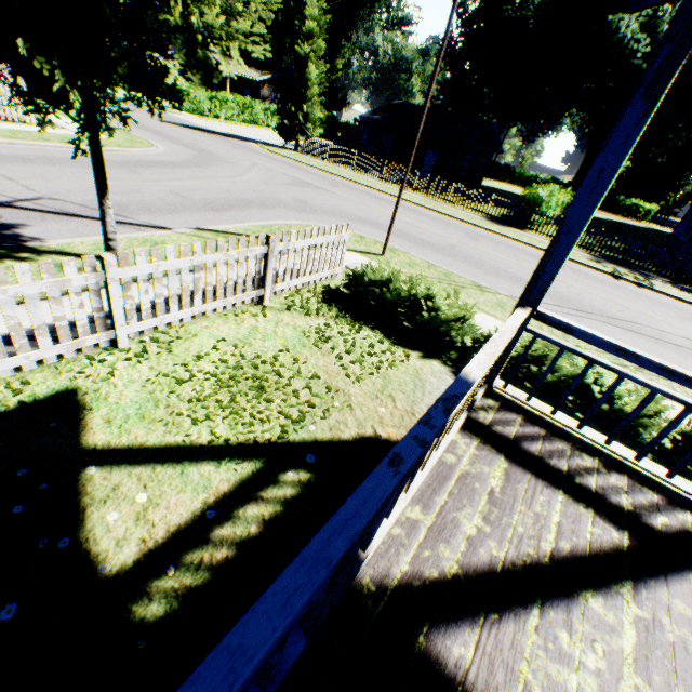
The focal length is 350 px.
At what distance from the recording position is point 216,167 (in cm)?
1571

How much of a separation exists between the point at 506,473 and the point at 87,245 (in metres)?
7.87

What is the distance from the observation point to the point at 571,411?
5.40m

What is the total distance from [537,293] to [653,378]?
6243 mm

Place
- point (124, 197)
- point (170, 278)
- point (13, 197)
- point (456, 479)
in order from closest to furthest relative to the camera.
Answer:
point (456, 479), point (170, 278), point (13, 197), point (124, 197)

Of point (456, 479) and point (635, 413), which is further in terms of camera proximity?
point (635, 413)

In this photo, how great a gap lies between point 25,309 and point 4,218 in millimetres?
4003

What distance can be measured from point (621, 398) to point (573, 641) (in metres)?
4.24

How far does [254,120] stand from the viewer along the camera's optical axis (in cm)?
3884

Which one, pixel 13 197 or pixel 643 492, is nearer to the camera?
pixel 643 492

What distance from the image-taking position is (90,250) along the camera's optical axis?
21.2 feet

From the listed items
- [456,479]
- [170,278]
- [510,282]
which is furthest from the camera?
[510,282]

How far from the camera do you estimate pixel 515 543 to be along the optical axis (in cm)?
245

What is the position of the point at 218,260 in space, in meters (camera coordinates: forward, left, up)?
(5.20, 1.91, 1.29)

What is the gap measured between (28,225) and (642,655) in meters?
10.5

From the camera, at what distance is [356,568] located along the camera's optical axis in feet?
6.43

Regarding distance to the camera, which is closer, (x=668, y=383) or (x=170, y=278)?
(x=170, y=278)

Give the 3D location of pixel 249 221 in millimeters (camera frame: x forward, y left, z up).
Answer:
(10352, 2895, 3736)

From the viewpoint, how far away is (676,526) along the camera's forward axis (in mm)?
2904

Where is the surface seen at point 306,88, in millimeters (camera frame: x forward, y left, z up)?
(25031, 2855, 18656)

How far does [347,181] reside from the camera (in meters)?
21.0

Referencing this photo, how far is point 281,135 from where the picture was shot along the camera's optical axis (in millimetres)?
27641

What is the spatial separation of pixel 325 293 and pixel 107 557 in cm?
562
